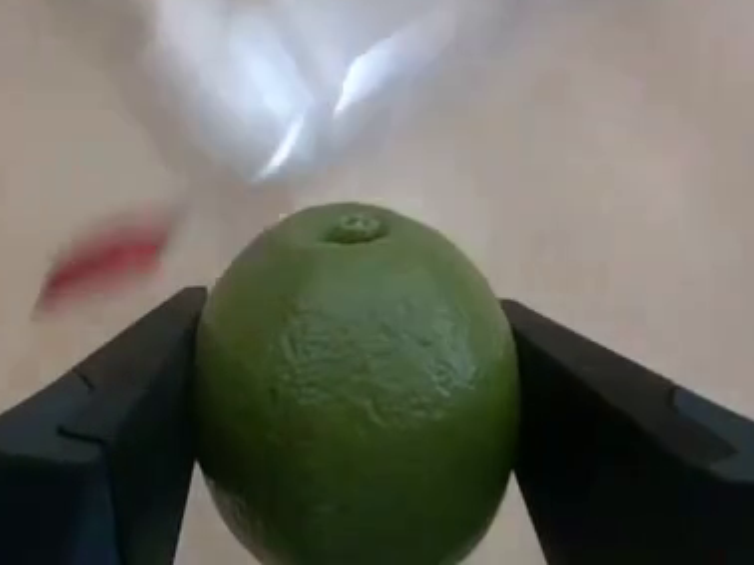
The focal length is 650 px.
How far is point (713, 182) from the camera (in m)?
0.278
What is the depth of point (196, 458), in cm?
9.0
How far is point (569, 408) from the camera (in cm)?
8.0
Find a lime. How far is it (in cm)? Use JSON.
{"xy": [356, 378], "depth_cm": 7.6}
